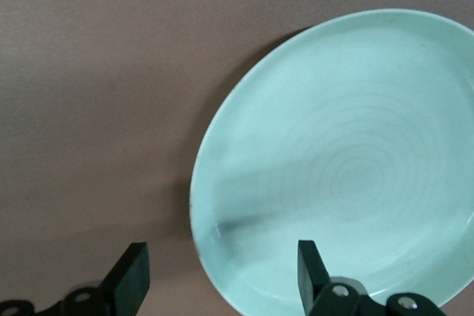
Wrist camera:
How much do the fingers need to go left or right to get in line with the plate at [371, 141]? (in m) Digits only. Count right as positive. -> 0.08
What's the distance to the plate from the camera position? (in m) Digits only. -> 0.18
Looking at this wrist-camera photo, should the end effector go up or down to be pointed right at the plate? -> up
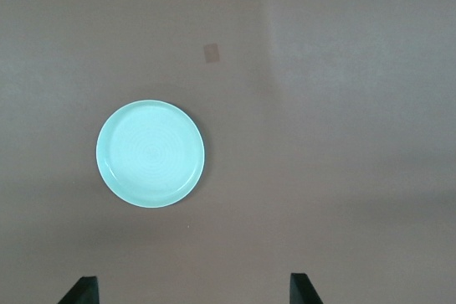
How much do the fingers need to go left or right to get in line with the plate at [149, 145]? (in m) Digits only. Count right as positive. -> -0.11
What's the distance to the plate from the camera position? (in m) Digits only. -> 0.56
Looking at this wrist-camera photo, should the end effector go up or down to be pointed right at the plate? -> up
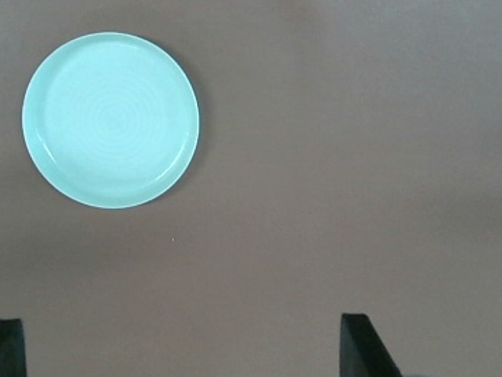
How much do the fingers need to go left or right to get in line with the plate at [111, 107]? (in m) Digits only. Use signs: + is right. -> -0.10
What's the distance to the plate from the camera position? (in m) Digits only. -> 0.57
Looking at this wrist-camera photo, should the end effector go up or down to be pointed right at the plate? -> up
